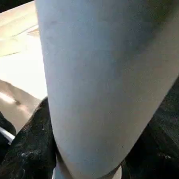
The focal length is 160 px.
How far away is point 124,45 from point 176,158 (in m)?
0.048

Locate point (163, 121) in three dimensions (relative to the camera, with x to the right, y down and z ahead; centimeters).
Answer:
(10.3, 4.5, 22.5)

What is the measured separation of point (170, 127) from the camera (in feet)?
0.719

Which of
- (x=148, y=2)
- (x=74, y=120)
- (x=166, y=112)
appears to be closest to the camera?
(x=148, y=2)

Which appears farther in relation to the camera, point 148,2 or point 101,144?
point 101,144

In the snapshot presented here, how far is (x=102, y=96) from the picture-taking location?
0.163ft

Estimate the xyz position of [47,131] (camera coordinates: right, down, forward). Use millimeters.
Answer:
(-18, 19, 67)

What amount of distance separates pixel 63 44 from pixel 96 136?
36 mm

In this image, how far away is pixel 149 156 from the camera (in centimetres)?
6.6

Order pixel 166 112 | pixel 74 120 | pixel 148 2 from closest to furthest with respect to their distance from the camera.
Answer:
pixel 148 2
pixel 74 120
pixel 166 112

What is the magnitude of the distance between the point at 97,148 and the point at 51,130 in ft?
0.073

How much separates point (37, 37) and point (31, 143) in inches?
12.24

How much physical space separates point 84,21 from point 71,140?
46mm

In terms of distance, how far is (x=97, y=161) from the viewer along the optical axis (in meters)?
0.069

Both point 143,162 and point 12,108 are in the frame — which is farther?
point 12,108

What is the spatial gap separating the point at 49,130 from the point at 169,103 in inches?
8.88

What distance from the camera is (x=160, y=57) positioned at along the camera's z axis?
0.044 m

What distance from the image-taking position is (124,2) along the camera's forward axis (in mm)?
36

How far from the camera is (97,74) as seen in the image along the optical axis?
0.046 metres

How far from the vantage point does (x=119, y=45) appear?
4.1cm

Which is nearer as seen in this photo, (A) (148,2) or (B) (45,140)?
(A) (148,2)

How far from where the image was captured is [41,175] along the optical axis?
0.062m

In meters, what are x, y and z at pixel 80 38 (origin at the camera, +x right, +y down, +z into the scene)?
(-0.002, -0.013, 0.041)
